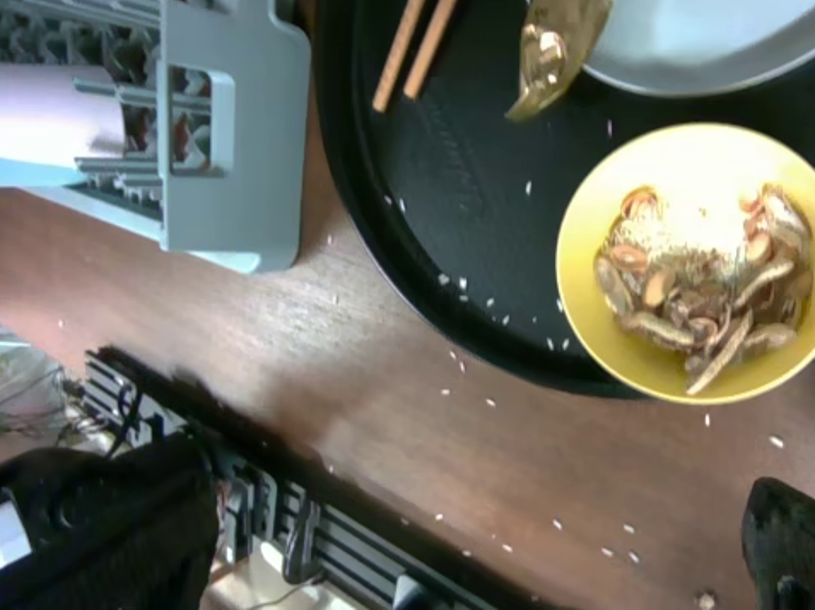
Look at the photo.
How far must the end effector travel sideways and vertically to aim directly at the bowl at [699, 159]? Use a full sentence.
You point straight at the bowl after moving 4.0 inches right and 1.0 inches up.
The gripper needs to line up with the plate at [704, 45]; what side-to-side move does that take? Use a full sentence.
Measured sideways from the fingers, the position of the plate at [704, 45] is 4.1 inches right.
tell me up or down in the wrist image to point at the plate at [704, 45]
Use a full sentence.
To be aimed dead at the plate at [704, 45], I should move in my camera view up.
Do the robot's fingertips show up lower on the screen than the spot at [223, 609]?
No.
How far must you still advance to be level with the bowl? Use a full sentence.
To be level with the bowl, the gripper must still advance 7.4 inches.
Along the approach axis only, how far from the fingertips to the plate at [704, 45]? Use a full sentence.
The fingertips would draw even with the plate at [704, 45] after a forward move of 8.4 inches.
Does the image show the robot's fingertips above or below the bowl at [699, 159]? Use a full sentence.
In the image, the robot's fingertips are below the bowl at [699, 159].
